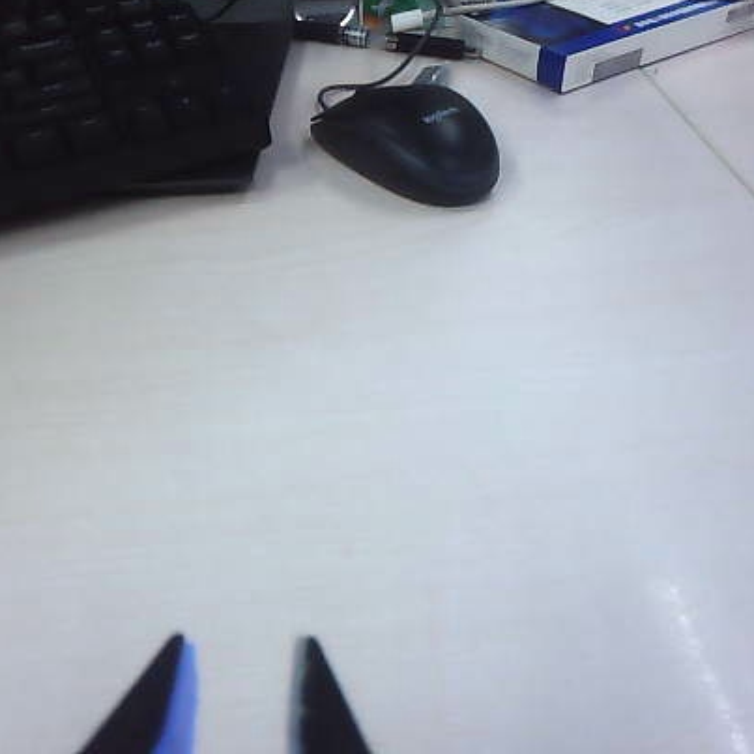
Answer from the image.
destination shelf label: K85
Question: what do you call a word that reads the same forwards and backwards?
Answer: it's called a palindrome.

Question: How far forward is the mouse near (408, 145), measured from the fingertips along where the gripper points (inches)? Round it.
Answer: 12 in

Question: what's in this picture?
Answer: a pale desk with a black computer mouse, part of a black keyboard and a blue and white box near the top, and two dark gripper tips at the bottom.

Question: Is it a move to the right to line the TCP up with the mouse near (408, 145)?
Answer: yep

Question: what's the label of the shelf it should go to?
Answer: K85

